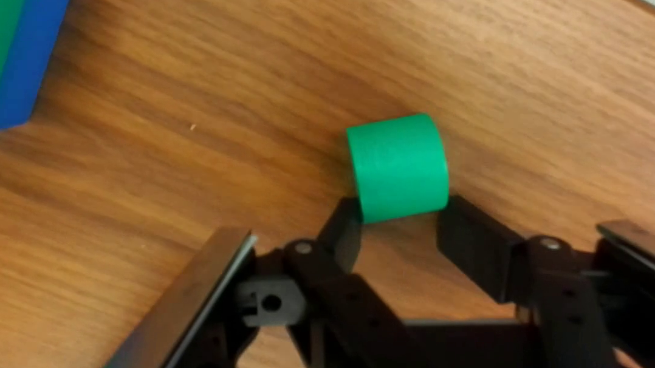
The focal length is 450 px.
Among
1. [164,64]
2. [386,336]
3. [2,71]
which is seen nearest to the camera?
[386,336]

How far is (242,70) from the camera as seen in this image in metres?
0.159

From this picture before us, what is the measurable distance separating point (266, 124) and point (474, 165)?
0.261ft

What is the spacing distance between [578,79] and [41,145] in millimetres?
197

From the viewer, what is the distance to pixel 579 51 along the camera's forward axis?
0.514 ft

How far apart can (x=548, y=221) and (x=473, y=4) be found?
0.087m

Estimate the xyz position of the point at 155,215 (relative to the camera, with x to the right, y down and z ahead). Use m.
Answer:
(-0.066, 0.012, 0.172)

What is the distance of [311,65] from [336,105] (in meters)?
0.017

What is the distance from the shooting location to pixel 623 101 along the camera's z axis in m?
0.161

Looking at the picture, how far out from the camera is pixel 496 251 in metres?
0.131

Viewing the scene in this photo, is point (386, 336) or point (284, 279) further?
point (284, 279)

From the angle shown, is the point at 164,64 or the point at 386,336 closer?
the point at 386,336

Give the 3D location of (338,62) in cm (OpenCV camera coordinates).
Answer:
(0.4, -4.3, 15.8)

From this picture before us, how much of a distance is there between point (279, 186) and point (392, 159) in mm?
47

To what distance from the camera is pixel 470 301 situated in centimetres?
18.1

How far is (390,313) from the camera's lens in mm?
87

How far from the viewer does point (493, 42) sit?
156mm

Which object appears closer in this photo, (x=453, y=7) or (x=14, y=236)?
(x=453, y=7)

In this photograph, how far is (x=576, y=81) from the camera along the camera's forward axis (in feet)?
0.522

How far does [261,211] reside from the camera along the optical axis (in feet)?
0.562

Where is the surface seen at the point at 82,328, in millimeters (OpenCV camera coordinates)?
(-100, 59, 184)

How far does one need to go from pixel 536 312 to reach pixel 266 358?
0.420 ft

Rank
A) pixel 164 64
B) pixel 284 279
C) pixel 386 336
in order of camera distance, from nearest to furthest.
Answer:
pixel 386 336 < pixel 284 279 < pixel 164 64
